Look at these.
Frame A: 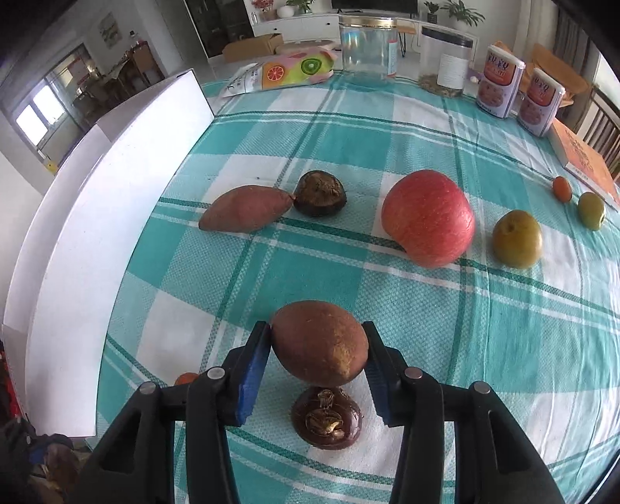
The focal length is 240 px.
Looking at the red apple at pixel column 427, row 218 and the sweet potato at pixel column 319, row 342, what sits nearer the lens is the sweet potato.
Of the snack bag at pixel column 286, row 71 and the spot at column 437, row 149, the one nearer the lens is the spot at column 437, row 149.
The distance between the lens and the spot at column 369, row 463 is 117 mm.
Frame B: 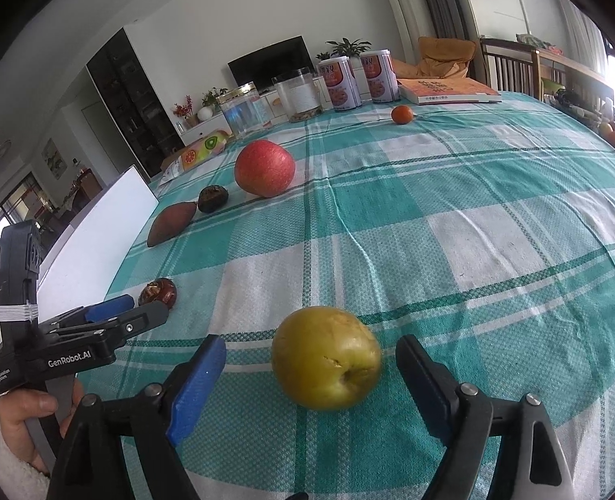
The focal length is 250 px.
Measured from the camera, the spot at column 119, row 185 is 335 mm away.
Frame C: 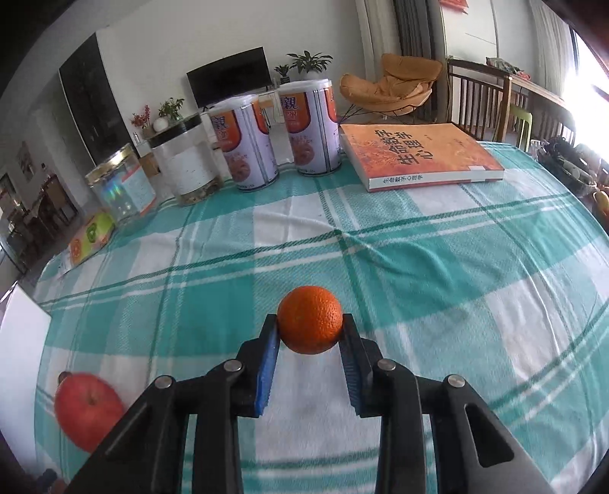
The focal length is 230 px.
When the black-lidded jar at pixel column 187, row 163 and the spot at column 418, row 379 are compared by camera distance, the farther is the black-lidded jar at pixel column 187, row 163.
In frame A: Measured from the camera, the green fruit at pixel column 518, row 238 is 131 mm away.
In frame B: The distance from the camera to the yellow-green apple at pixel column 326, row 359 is 89 mm.
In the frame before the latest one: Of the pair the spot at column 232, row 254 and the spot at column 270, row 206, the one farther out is the spot at column 270, row 206.
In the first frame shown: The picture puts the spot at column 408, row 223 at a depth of 133 mm.
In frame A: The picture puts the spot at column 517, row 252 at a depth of 135 mm.
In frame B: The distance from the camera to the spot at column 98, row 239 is 278 mm.
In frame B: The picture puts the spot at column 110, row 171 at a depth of 3147 mm.
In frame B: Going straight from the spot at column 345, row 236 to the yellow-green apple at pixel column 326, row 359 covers 118 mm.
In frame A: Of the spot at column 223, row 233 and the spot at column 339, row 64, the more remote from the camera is the spot at column 339, row 64.
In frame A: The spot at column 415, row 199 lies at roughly 129 mm from the camera.
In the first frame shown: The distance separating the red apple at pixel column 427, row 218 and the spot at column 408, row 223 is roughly 13 mm.
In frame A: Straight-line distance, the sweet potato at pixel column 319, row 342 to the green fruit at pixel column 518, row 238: 168 mm.
